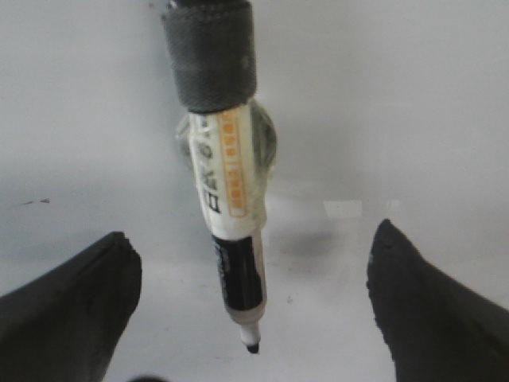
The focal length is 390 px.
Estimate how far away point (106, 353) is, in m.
0.09
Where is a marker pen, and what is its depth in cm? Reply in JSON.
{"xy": [227, 134], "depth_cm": 9.7}
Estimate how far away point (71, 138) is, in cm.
12.3
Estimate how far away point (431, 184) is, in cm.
14.2
